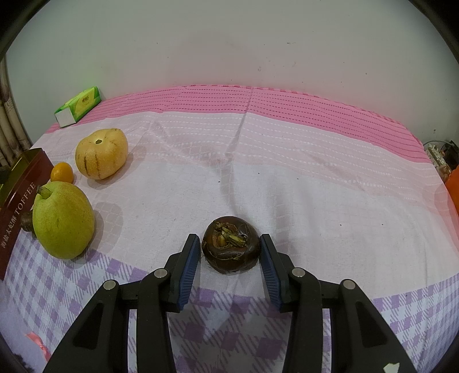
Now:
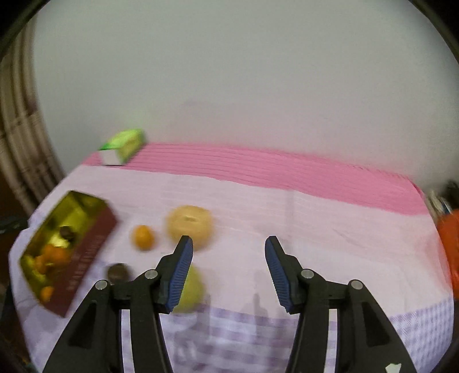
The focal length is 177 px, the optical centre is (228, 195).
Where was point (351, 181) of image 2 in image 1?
[330, 112]
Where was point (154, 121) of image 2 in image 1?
[107, 75]
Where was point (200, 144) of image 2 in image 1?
[152, 89]
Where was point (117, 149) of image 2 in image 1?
[69, 107]
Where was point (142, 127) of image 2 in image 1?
[97, 84]
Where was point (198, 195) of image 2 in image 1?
[132, 128]
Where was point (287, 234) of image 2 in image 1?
[231, 155]
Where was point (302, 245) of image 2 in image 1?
[252, 168]
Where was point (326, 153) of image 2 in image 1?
[296, 84]
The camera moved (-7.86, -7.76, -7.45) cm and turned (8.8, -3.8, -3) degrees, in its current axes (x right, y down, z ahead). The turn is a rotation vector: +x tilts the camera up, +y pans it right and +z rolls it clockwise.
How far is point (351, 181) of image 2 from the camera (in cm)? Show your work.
Match in image 1: (330, 112)
Lens distortion: too large to triangulate
Depth ≈ 37.2 cm
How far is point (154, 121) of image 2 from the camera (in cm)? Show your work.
Match in image 1: (107, 75)
Lens distortion: too large to triangulate
Depth ≈ 47.4 cm
